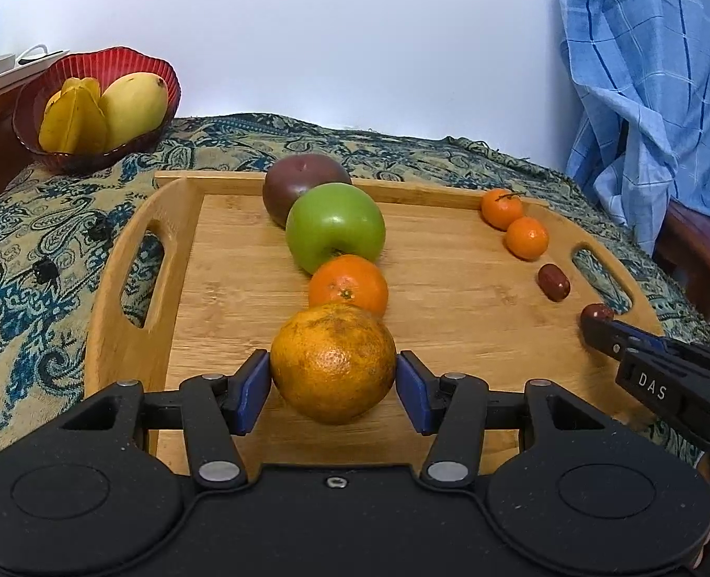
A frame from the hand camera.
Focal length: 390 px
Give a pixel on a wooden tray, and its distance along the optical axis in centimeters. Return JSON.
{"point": [469, 332], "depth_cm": 23.1}
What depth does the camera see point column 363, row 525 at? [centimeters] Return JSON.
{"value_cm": 5.1}
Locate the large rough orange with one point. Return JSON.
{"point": [333, 384]}
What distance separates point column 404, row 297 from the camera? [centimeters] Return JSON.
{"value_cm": 24.4}
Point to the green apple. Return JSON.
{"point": [335, 233]}
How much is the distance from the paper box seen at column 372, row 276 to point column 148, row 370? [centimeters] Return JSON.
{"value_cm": null}
